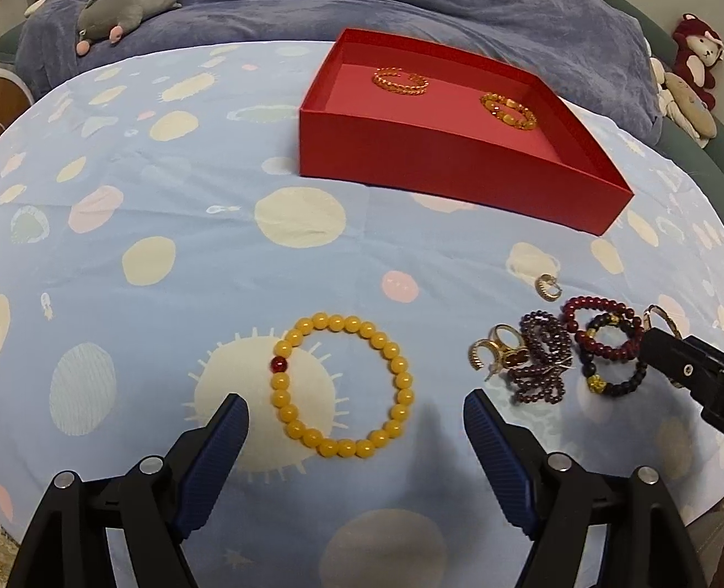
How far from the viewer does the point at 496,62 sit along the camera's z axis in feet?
1.02

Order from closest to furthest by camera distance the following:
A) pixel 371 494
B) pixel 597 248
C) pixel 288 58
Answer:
pixel 371 494, pixel 597 248, pixel 288 58

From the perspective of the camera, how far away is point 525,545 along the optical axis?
106 mm

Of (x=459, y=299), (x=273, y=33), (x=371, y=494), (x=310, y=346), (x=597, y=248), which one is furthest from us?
(x=273, y=33)

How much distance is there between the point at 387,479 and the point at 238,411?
6.5 cm

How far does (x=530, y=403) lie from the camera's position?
145mm

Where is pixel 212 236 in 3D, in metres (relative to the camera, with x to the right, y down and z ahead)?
(-0.083, -0.033, 0.174)

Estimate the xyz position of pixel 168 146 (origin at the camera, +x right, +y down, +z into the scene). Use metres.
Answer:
(-0.151, -0.118, 0.218)

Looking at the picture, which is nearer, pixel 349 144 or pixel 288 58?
pixel 349 144

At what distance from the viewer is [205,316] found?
149mm

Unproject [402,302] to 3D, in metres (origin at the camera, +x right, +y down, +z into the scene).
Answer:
(0.020, 0.004, 0.167)

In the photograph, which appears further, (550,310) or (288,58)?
(288,58)

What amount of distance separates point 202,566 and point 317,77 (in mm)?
281

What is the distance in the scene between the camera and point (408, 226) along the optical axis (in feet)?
0.64

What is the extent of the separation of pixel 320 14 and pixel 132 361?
37.42 inches

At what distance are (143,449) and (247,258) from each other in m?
0.11

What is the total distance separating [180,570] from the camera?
0.04 m

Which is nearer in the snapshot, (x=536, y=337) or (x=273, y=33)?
(x=536, y=337)

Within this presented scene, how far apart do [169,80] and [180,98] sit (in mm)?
76

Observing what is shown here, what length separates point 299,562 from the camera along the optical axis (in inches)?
3.84

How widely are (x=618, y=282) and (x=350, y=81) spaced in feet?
1.02

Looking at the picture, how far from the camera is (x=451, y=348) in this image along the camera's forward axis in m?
0.16

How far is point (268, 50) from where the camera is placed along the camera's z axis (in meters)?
0.35
